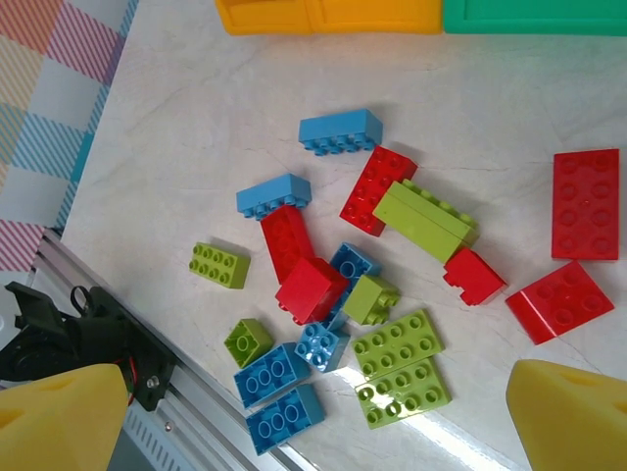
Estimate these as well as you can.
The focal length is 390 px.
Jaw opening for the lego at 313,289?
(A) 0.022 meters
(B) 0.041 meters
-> (B) 0.041 meters
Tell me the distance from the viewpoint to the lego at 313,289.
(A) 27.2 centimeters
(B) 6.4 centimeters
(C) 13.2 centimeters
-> (A) 27.2 centimeters
